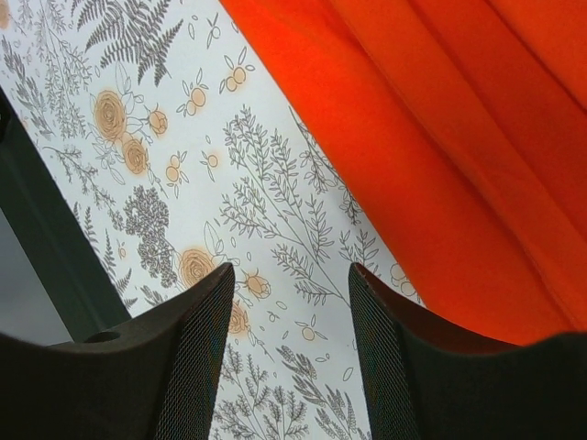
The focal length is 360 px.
How far does the orange-red t-shirt at (440, 120) lie from the point of view of this shot? (in inches)
=> 6.4 inches
How far does the spot at pixel (133, 210) lie from the point of view of this shot? (in inches)
=> 11.8 inches
How far does the spot at pixel (208, 293) lie from the point of view of this shot? (in inches)
=> 4.2 inches
How far does the spot at pixel (34, 30) lie from the point of view of this shot? (in inches)
=> 12.4 inches
How far does the spot at pixel (240, 275) lie from the point of view of this shot? (in inches)
=> 10.0 inches
How far does the spot at pixel (243, 228) lie from the point of view of this shot? (in inches)
=> 9.6 inches
Estimate the extra distance from the camera to the spot at pixel (486, 174) compared with the spot at pixel (183, 378). (in inches)
=> 3.0 inches
